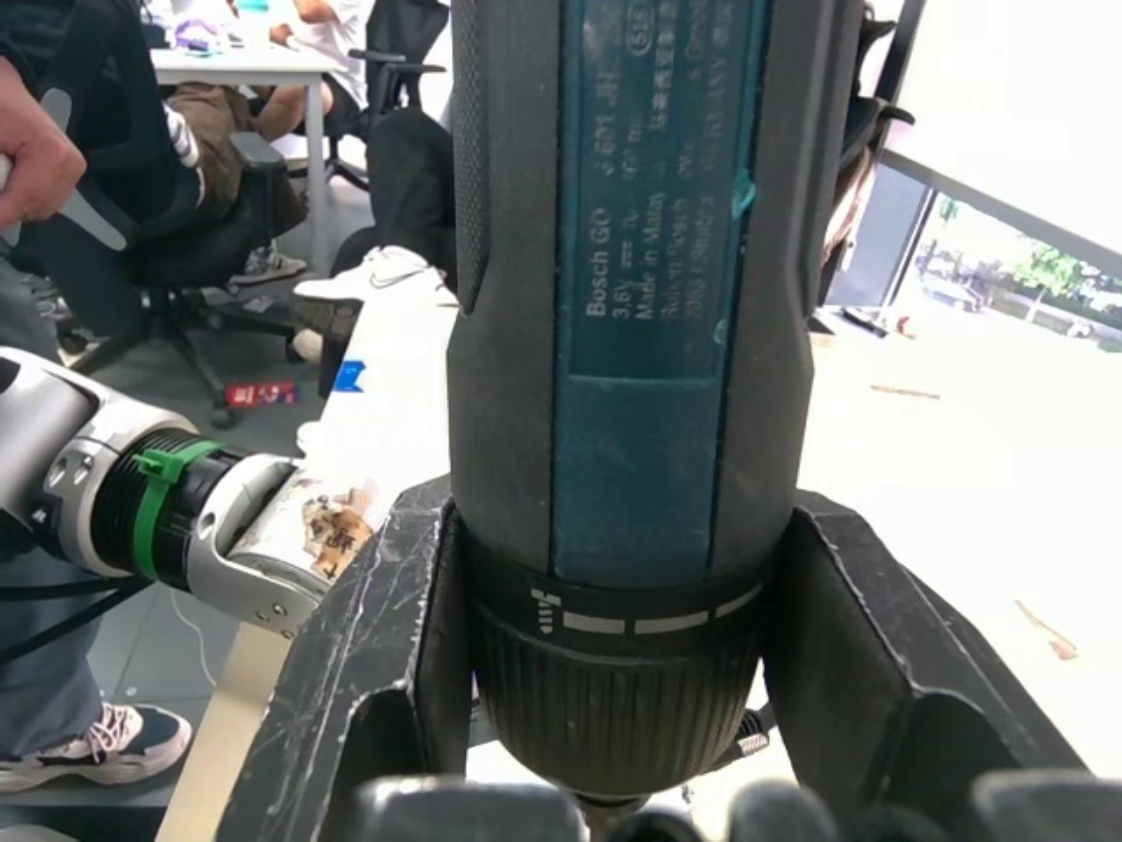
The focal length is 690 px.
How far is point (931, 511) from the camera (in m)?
0.415
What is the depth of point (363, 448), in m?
0.412
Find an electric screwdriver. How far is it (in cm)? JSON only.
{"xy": [628, 351], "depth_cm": 5.9}
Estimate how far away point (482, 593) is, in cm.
7.6
